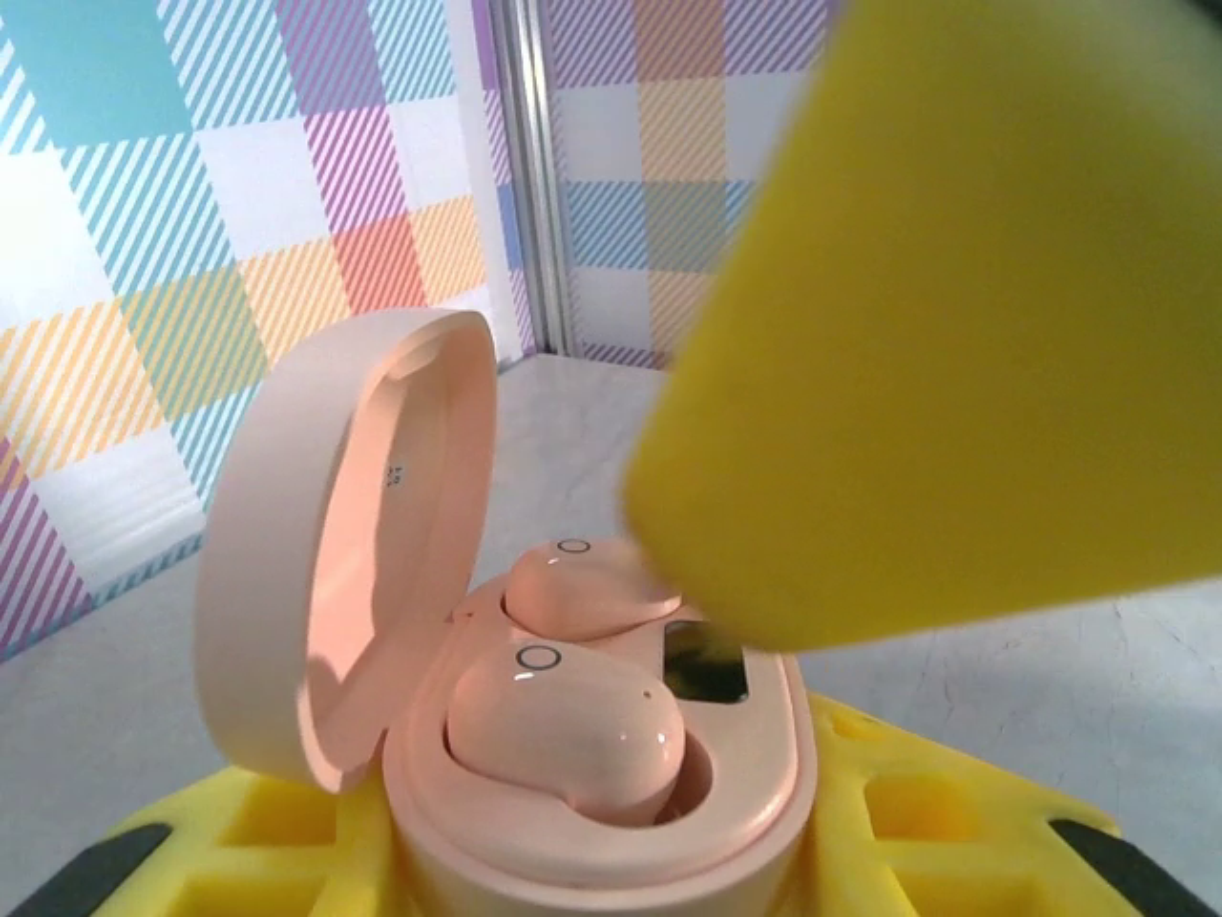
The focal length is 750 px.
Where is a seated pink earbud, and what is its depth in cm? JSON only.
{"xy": [569, 721], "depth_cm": 6.1}
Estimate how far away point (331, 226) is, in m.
0.600
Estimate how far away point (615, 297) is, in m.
0.815
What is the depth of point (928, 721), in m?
0.332
